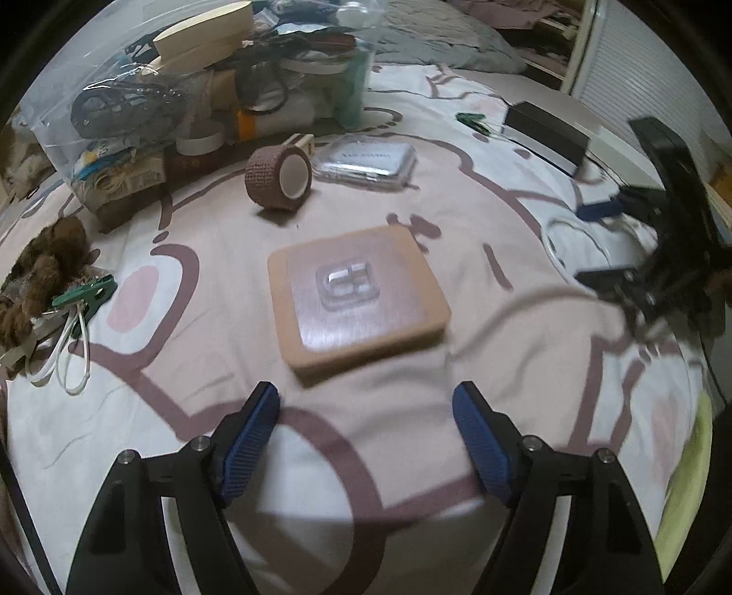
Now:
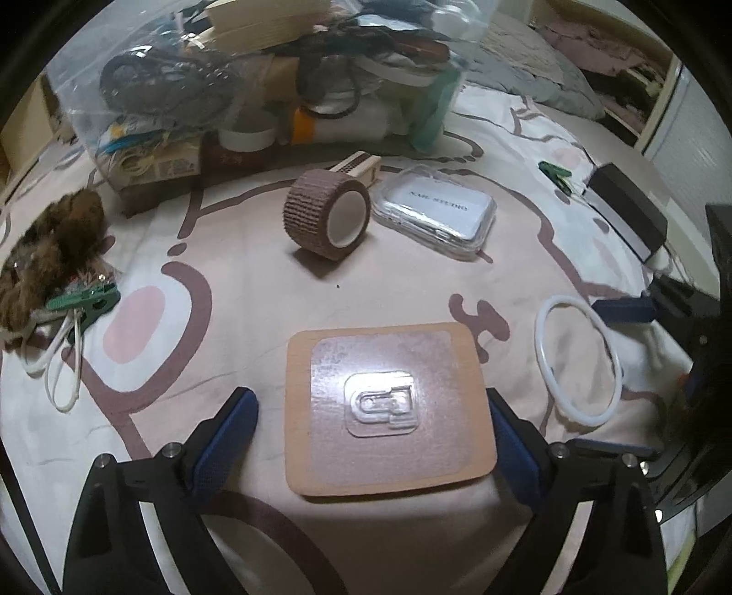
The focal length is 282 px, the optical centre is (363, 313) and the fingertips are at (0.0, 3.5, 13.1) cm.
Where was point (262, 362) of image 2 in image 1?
[248, 289]
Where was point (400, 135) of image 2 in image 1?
[327, 118]
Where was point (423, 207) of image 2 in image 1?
[354, 161]
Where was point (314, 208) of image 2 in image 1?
[268, 170]
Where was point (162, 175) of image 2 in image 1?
[133, 188]
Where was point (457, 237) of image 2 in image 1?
[384, 174]
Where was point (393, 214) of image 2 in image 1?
[330, 170]
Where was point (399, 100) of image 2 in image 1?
[321, 88]
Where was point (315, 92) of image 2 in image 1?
[251, 96]
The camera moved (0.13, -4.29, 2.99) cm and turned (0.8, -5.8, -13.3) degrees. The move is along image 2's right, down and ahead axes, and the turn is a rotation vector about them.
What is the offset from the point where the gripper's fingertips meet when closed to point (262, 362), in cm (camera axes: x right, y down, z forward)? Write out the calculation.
Match in image 1: (248, 289)
Lens distortion: small
Corrected for the turn = (248, 289) rotated by (-0.8, 5.8, 13.3) degrees = (288, 272)
Parallax in y = 272 - 362 = -90 px
Pixels from centre = 272 - 313 = -41 px
Depth = (focal length * move down - pixels from centre * move ahead) / parallax = (282 * (-4.29) - (-41) * 2.99) / (-90) = (-1209.78 - (-122.59)) / (-90) = -1087.19 / (-90) = 12.1 cm
Right of the camera ≈ -4.6 cm
Down from the camera ≈ 2.2 cm
Offset = (right, down, depth) - fingertips = (-4.6, 2.2, 12.1) - (0.0, 3.5, 13.1) = (-4.6, -1.3, -1.0) cm
Would closing now pinch that exact spot? maybe
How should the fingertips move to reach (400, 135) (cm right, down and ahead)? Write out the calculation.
Match in image 1: (327, 118)
Lens distortion: too large to triangulate
Estimated depth ≈ 23.1 cm
Right of the camera ≈ 3.5 cm
Down from the camera ≈ -17.2 cm
Offset = (right, down, depth) - fingertips = (3.5, -17.2, 23.1) - (0.0, 3.5, 13.1) = (3.5, -20.7, 10.0) cm
Would closing now pinch that exact spot? no
